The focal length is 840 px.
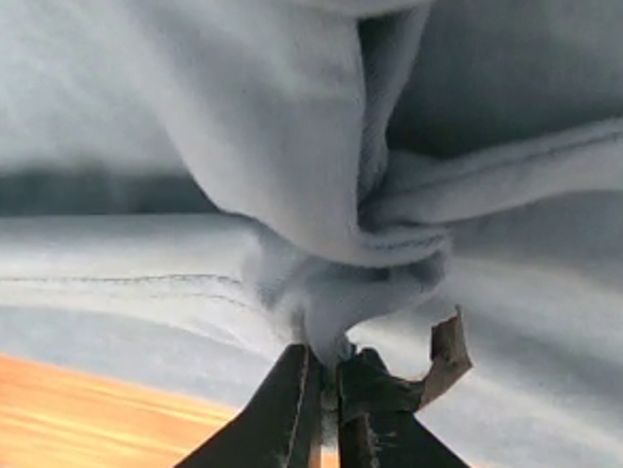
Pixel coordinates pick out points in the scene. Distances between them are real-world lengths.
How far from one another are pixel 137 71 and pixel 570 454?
12.2 centimetres

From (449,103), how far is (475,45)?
1.0cm

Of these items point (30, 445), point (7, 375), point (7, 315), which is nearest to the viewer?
point (7, 315)

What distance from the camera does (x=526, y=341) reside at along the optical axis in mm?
154

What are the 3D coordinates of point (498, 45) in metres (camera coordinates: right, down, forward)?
(0.026, -0.026, 0.113)

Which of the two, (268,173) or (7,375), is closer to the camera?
(268,173)

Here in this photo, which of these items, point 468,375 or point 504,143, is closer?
point 504,143

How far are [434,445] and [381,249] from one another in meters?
0.039

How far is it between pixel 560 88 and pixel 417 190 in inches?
0.96

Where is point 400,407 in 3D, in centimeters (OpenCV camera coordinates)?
(1.2, 2.3, 10.8)

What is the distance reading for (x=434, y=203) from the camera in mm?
121

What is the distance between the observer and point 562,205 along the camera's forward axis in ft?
0.411

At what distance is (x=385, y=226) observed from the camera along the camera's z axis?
127 millimetres

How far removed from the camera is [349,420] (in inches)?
4.39

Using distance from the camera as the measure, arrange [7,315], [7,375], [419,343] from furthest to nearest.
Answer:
[7,375] > [7,315] > [419,343]

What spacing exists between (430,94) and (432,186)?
1.4 centimetres

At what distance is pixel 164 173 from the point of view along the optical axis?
0.517 feet

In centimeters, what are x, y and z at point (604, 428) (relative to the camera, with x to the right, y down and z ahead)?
(5.8, 3.8, 16.1)

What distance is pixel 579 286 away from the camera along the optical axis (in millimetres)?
134

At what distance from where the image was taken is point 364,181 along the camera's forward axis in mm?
122

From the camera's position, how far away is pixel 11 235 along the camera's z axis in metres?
0.171

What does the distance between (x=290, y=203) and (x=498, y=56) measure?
3.6 cm
